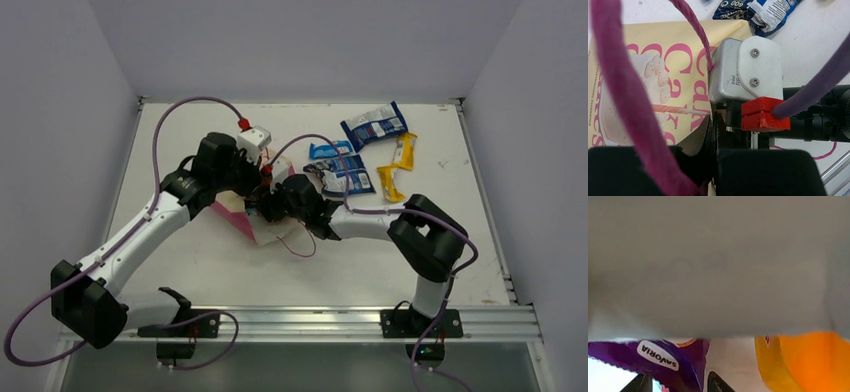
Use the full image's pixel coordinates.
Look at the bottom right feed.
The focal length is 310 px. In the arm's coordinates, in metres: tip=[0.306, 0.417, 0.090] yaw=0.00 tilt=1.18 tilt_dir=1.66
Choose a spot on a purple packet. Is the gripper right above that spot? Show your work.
Purple packet: at (659, 358)
Going straight down, the gripper lands at: (677, 372)
Offset right in the picture ~ -0.004 m
Offset up in the picture ~ 0.003 m
Picture right, in the arm's axes = (cos(yaw), sin(yaw)) = (cos(0.00), sin(0.00)) = (1.000, 0.000)
Picture up, in the arm's axes = (-sin(yaw), cos(yaw)) = (0.000, 1.000)
Move = offset right * picture right + offset up * picture up = -0.004 * (1.000, 0.000) + 0.003 * (0.000, 1.000) = (-0.004, 0.003) m
Target = tip + move = (0.306, 0.417) + (-0.004, 0.003) = (0.302, 0.420) m
Distance to move = sqrt((-0.004)**2 + 0.003**2) = 0.005 m
Lined up (within 0.02 m)? 0.005 < 0.02, so yes
